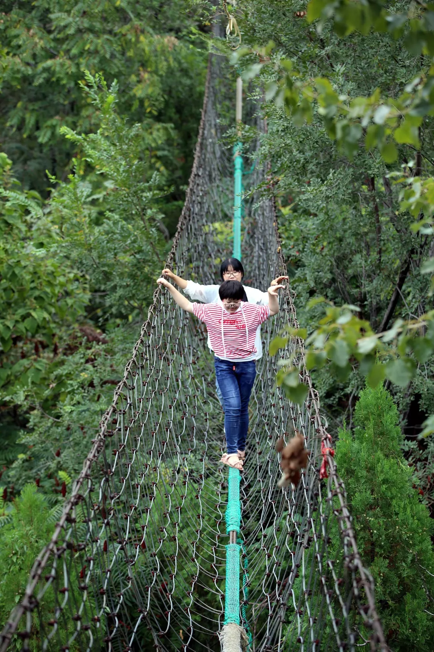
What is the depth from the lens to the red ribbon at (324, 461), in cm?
1288.3
